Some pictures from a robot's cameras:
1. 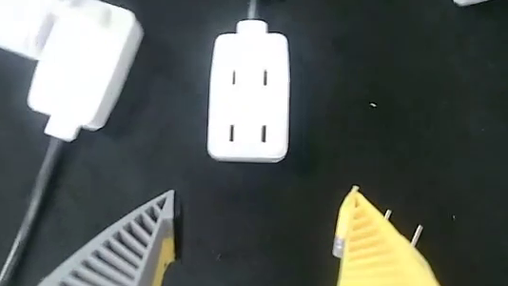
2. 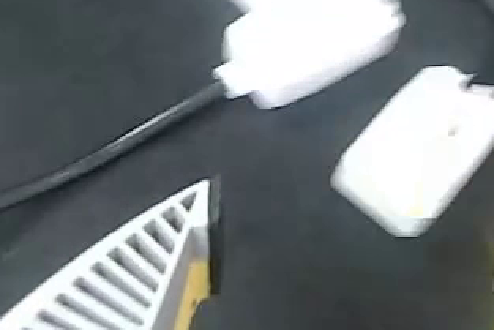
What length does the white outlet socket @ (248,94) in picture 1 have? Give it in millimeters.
57 millimetres.

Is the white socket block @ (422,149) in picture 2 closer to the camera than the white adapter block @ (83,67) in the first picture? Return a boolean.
False

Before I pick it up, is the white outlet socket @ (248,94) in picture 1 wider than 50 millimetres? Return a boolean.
False

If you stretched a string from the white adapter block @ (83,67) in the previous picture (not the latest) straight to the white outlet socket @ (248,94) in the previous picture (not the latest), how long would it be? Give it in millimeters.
65 millimetres.

